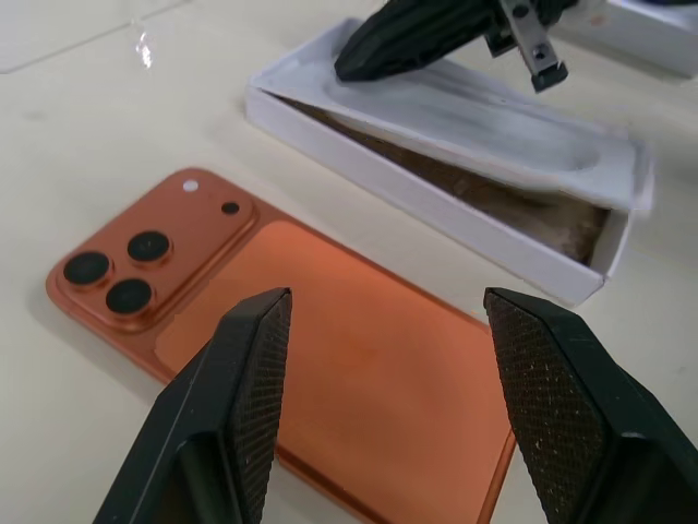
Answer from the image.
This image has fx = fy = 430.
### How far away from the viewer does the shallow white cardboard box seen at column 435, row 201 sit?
18.7 centimeters

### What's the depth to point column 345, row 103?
21.0 centimeters

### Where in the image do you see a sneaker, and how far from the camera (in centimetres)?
sneaker not visible

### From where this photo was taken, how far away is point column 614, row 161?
19.0 centimeters

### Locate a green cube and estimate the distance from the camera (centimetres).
not in frame

